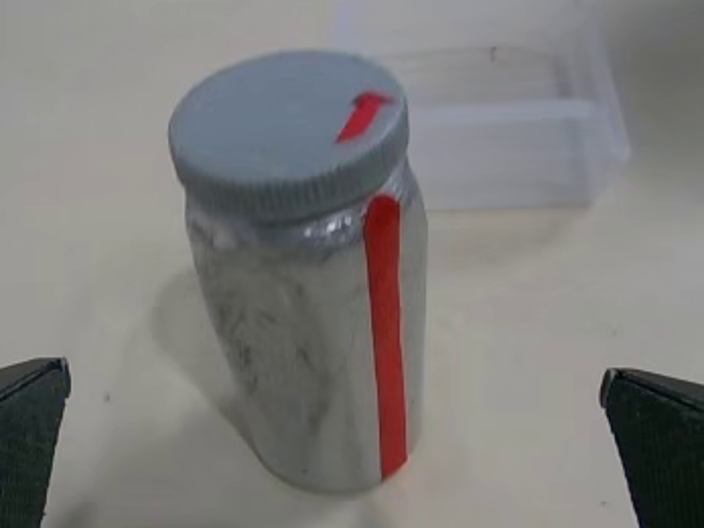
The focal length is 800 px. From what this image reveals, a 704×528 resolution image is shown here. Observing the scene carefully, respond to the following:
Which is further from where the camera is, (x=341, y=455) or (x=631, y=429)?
(x=341, y=455)

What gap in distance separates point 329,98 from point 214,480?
0.401 ft

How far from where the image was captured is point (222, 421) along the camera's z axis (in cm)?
25.1

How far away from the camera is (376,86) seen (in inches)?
6.92

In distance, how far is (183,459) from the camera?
24.1 centimetres

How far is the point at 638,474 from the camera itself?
9.5cm

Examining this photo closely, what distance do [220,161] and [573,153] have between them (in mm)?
195

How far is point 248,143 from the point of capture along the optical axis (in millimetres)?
166

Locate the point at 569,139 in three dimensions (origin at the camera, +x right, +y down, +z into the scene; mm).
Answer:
(84, -48, 326)

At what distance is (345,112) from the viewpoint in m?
0.169

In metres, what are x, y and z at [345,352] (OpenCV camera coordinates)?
(-0.002, 0.021, 0.186)

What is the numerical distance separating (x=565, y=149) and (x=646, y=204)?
4.0 cm

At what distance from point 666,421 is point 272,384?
119mm

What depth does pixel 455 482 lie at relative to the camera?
223 millimetres

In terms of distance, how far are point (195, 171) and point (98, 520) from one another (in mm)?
124

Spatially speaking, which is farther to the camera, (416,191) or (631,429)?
(416,191)

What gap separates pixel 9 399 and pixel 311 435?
130 millimetres

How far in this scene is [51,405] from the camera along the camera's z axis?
0.094 m

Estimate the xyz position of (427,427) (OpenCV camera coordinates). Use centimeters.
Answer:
(2.2, 4.9, 23.8)

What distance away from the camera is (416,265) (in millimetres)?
189
